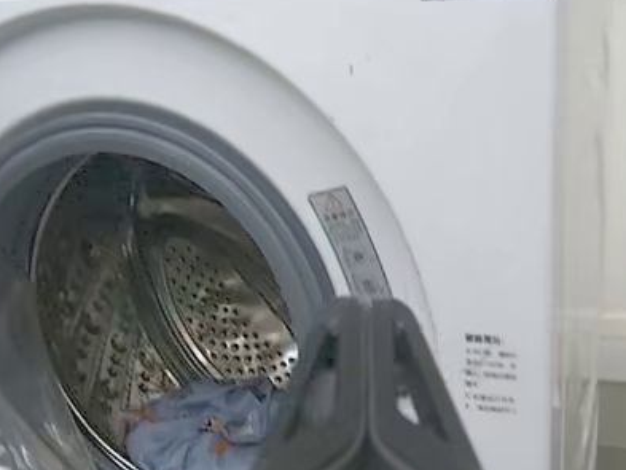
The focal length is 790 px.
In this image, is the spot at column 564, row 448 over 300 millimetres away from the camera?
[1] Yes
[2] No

1

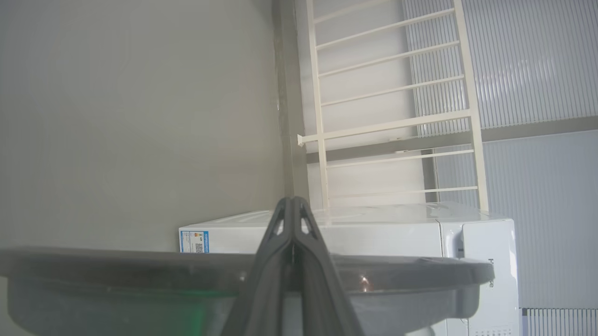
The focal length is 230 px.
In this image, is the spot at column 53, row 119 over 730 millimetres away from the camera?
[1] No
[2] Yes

1

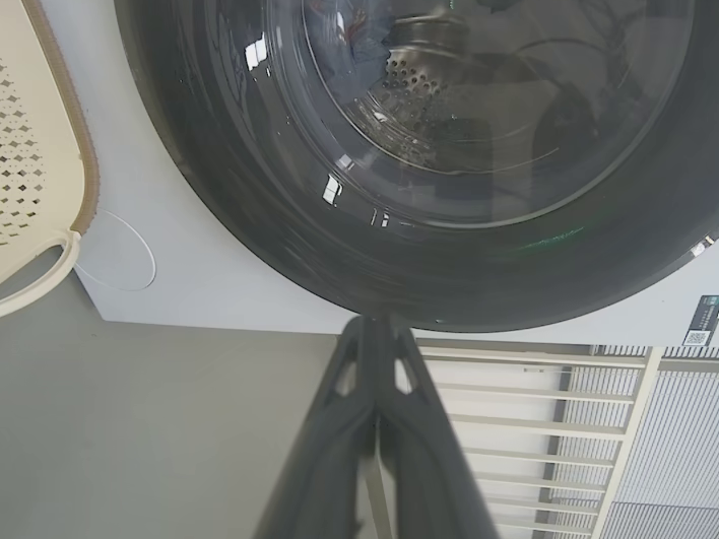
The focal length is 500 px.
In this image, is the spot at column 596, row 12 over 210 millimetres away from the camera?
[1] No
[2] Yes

2

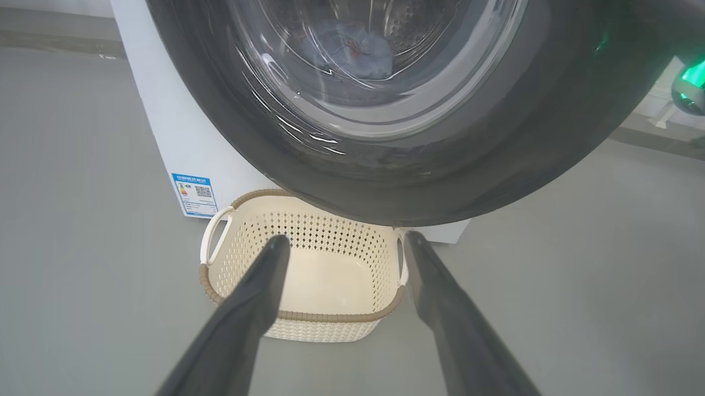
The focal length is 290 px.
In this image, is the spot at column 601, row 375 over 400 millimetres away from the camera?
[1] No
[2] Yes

2

